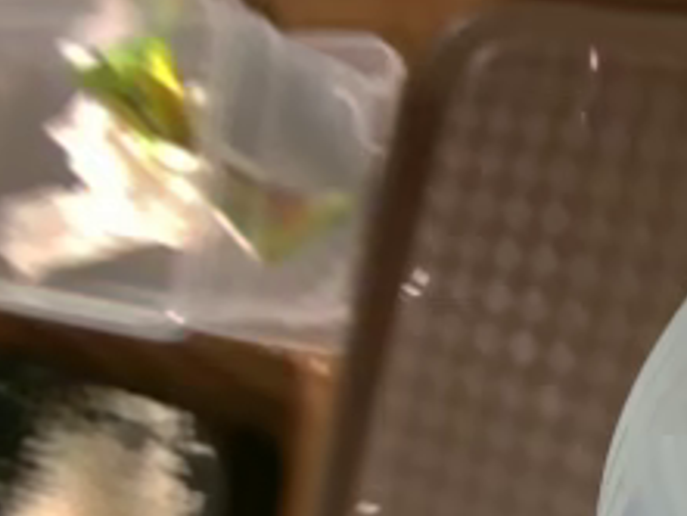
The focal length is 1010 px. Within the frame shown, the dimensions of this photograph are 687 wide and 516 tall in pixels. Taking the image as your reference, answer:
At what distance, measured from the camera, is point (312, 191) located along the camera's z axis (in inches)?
18.14

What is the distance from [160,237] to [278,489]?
0.125 m

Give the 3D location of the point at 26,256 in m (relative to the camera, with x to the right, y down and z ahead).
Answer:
(-0.140, 0.001, 0.505)

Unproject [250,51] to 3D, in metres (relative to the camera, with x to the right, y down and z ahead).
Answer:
(-0.035, -0.083, 0.437)

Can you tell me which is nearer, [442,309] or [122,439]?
[442,309]

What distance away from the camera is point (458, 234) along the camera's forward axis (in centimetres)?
43.0

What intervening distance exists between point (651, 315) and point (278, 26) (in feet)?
0.805

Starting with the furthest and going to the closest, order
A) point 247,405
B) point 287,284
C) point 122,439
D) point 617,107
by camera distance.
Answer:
point 122,439 → point 247,405 → point 287,284 → point 617,107

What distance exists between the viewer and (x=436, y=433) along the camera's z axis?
42.5 cm

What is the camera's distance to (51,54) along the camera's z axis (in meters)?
0.533

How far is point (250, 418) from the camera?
0.497m

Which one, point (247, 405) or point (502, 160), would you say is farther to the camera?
point (247, 405)

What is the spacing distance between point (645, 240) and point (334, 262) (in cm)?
14.6

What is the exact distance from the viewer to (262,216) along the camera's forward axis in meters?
0.449

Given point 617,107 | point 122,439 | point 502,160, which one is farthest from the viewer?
point 122,439

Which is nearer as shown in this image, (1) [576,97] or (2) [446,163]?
(1) [576,97]

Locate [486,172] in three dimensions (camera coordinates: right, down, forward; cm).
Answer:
(6.1, -3.6, 42.4)

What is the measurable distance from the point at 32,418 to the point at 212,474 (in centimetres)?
14.4

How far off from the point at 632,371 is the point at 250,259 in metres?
0.166

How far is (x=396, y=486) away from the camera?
1.430ft

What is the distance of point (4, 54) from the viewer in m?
0.576

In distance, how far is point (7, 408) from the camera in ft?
2.023

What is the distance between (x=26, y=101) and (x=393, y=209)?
0.268 meters
